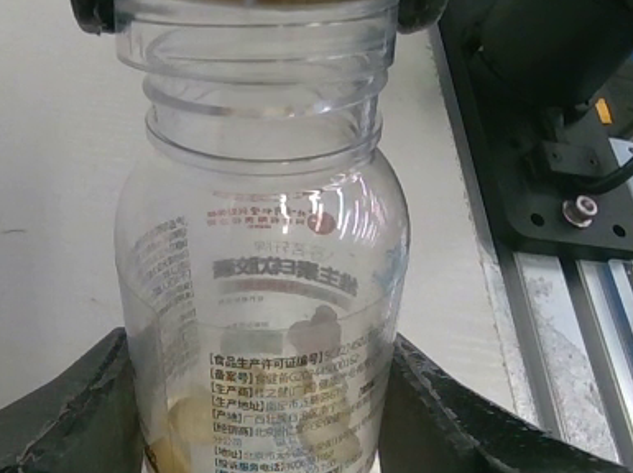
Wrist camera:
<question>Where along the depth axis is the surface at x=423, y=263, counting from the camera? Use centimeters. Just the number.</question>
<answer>24.2</answer>
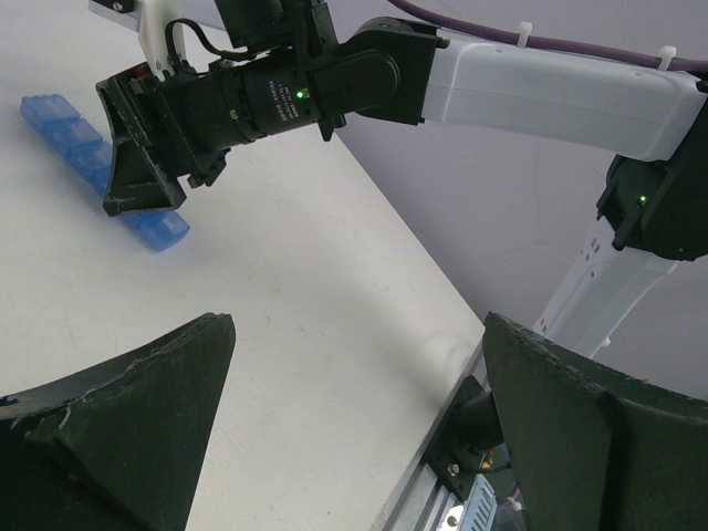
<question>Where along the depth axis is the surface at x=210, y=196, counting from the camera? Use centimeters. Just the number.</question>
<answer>49.0</answer>
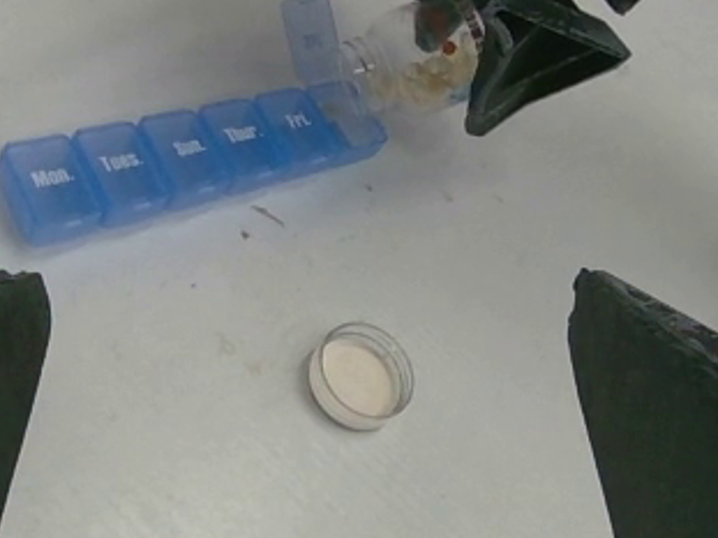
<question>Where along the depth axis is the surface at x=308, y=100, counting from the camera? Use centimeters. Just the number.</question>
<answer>40.3</answer>
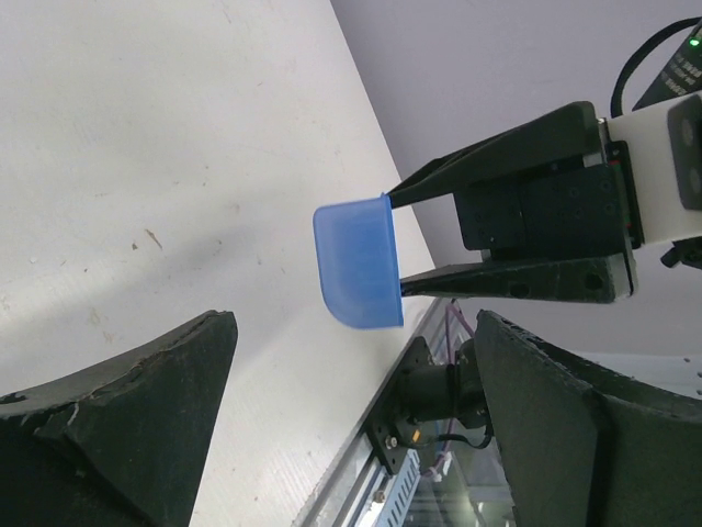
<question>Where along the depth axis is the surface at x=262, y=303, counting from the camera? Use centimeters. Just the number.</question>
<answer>35.7</answer>
